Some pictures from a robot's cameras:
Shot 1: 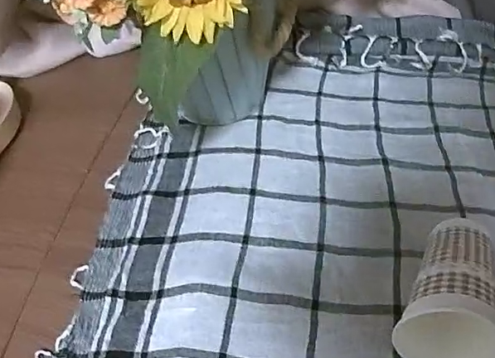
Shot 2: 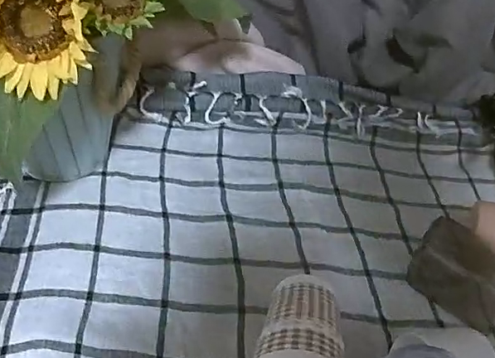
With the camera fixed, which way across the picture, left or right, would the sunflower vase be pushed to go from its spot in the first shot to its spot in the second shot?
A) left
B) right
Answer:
A
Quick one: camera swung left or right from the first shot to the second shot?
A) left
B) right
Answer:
B
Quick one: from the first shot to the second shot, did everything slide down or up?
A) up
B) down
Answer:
B
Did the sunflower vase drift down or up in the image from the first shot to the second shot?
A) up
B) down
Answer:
B
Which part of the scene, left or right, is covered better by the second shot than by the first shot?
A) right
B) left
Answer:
A
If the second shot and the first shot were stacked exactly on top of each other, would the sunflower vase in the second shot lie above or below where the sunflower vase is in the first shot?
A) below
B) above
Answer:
A
